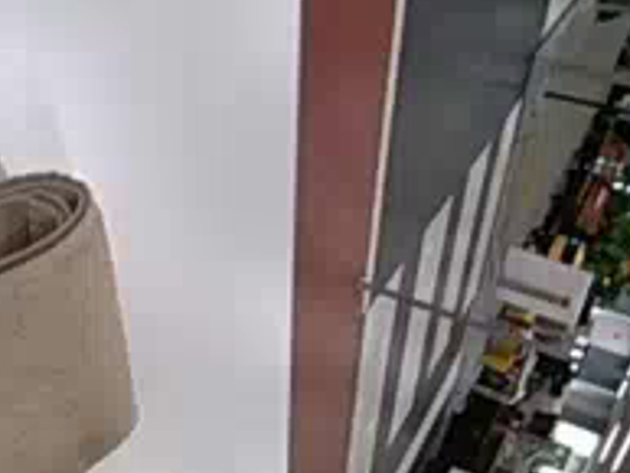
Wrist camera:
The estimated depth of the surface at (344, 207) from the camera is 3.2 meters.
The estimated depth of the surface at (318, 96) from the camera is 2.6 meters.
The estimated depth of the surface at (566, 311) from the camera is 7.2 meters.
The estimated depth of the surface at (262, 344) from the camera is 0.7 meters.
